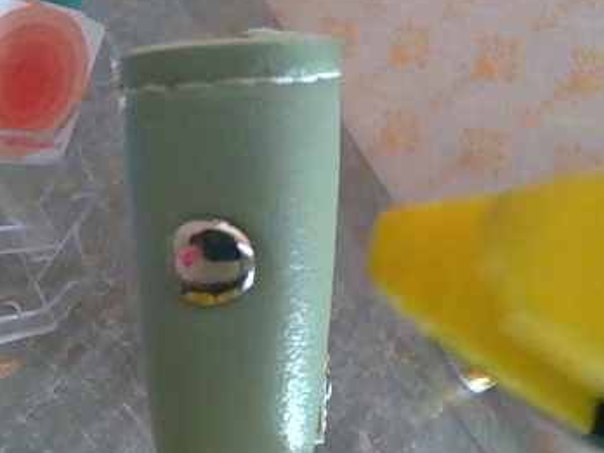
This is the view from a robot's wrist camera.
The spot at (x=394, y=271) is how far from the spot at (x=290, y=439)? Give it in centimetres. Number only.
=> 8.3
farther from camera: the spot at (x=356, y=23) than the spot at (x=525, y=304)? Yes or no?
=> yes
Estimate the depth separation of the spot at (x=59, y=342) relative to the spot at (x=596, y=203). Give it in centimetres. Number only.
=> 18.7
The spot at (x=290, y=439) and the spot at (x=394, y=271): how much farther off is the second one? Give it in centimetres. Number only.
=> 8.0
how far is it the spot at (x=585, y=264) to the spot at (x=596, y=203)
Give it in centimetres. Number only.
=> 0.7
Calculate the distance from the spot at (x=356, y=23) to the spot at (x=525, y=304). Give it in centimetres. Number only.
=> 76.6
